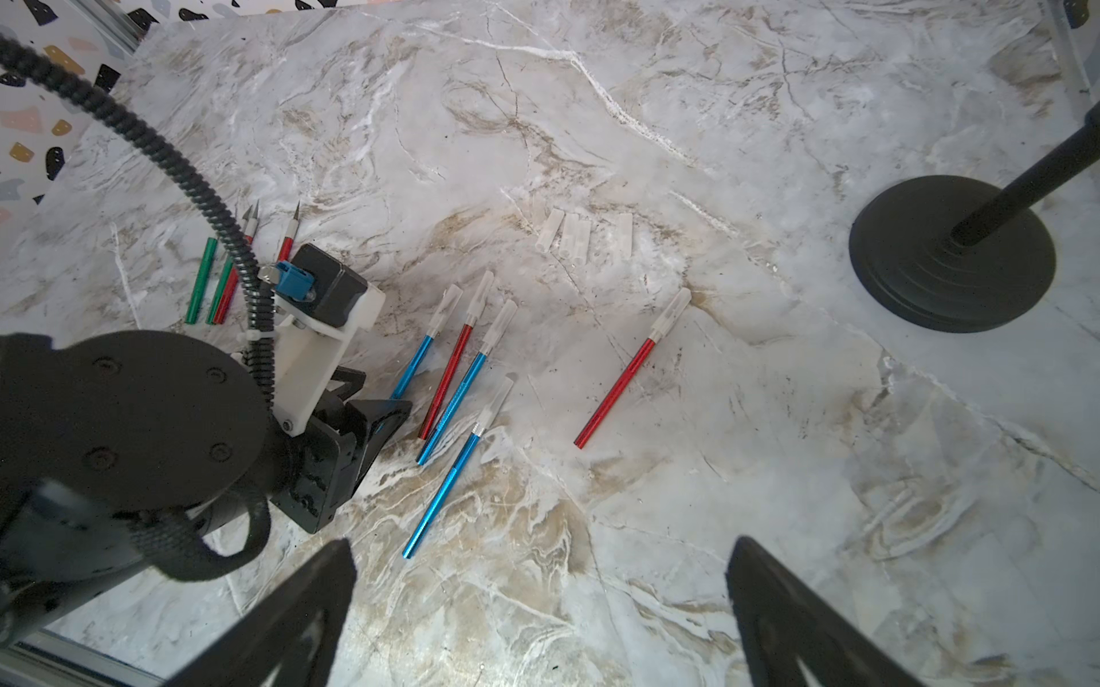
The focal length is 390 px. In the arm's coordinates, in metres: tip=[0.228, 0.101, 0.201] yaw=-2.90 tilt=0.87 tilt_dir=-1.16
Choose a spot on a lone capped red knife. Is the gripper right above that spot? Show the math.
Lone capped red knife: at (620, 392)
Where the gripper would land: (597, 530)
Gap right in the picture ≈ 0.022 m
Gap up in the picture ≈ 0.088 m
Picture right, in the arm's axes = (cos(yaw), sin(yaw)) = (cos(-2.90), sin(-2.90)) = (-0.971, -0.239)
Picture up, in the arm's axes = (-sin(yaw), cos(yaw)) = (0.239, -0.971)
Move = gap right · picture right + gap up · picture up = 0.022 · (-0.971, -0.239) + 0.088 · (0.239, -0.971) = (0.000, -0.091) m
Goal = tip + move = (0.228, 0.101) + (0.000, -0.091) = (0.228, 0.010) m
Length of the move = √(0.000² + (-0.091)²) = 0.091 m
Lined up (within 0.02 m)? 0.091 ≥ 0.02, so no
